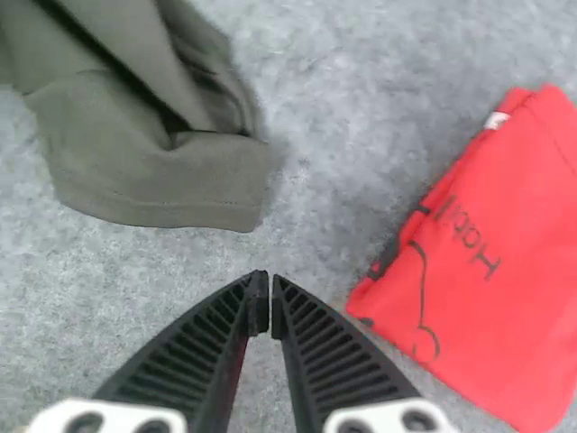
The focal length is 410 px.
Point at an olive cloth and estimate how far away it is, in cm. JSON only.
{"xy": [141, 103], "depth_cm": 19.9}
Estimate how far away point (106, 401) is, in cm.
7.5
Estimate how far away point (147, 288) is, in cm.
21.4
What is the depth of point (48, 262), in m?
0.202
